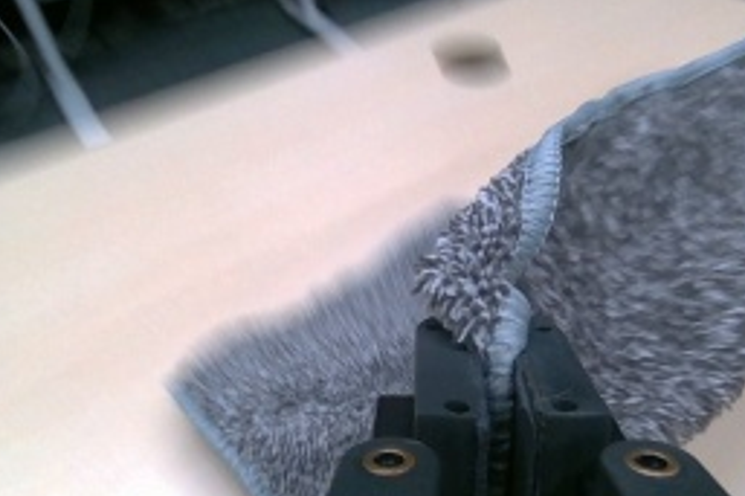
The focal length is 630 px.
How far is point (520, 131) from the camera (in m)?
0.371
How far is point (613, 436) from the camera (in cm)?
8.0
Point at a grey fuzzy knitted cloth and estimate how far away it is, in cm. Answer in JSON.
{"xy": [700, 198], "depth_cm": 17.1}
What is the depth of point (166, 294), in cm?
28.6
